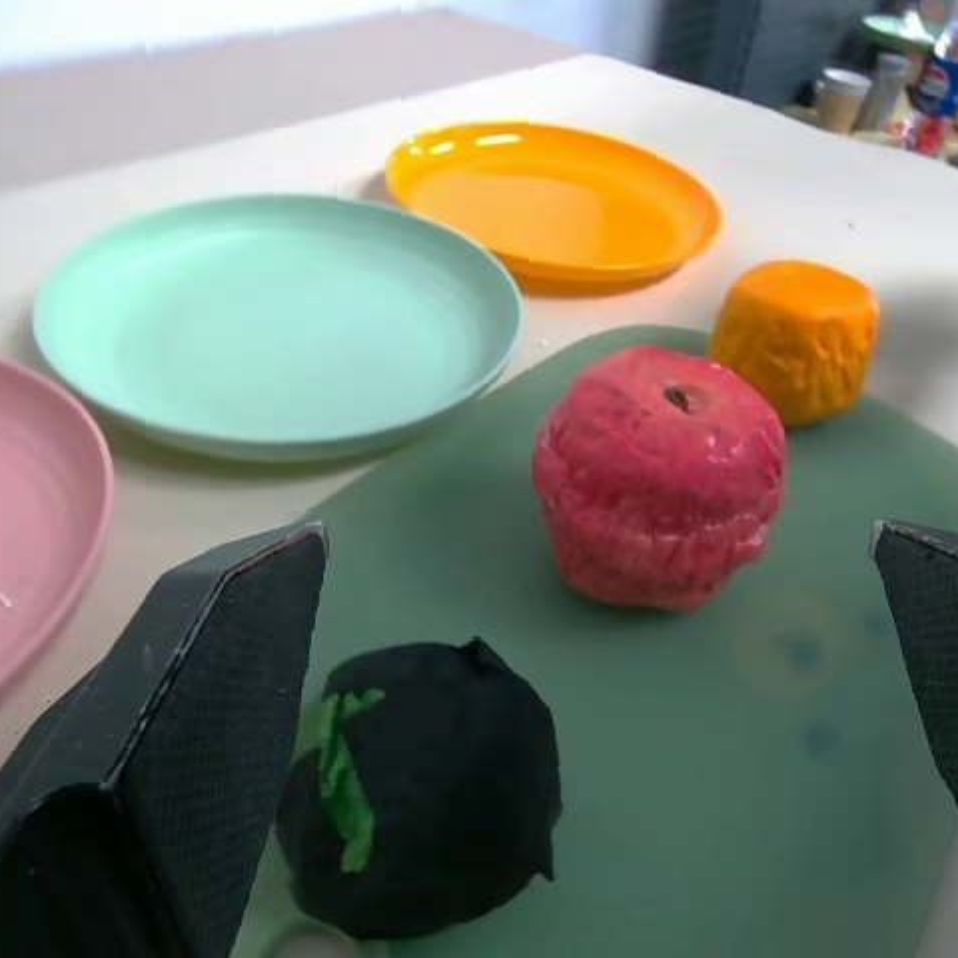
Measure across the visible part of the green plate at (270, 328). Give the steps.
Actual size ~ 18.6 cm
Opposite edges: (34, 328), (519, 328)
Size in the image = 519 - 34 = 485 px
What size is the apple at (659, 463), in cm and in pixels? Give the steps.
Actual size ~ 7.7 cm
Opposite edges: (646, 606), (670, 349)
Size in the image = sqrt((670 - 646)**2 + (606 - 349)**2) = 258 px
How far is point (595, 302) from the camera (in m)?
0.402
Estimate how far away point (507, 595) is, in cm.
24.8
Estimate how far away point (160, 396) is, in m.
0.293
